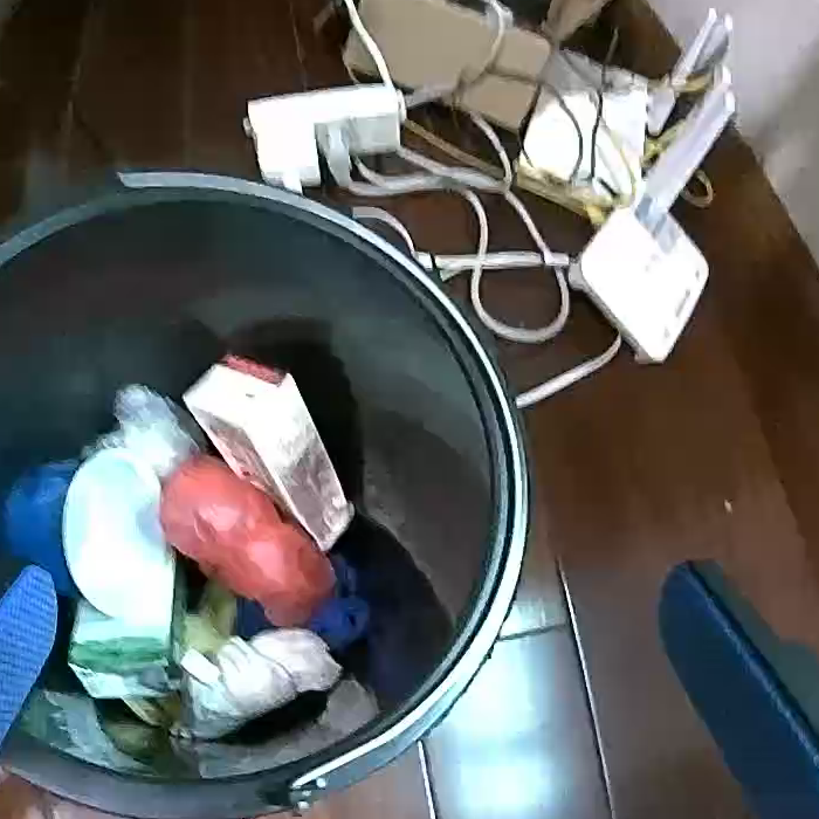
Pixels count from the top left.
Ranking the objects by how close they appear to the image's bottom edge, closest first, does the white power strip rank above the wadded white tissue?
no

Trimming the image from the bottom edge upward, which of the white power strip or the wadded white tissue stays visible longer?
the white power strip

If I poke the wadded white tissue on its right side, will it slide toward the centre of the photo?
no

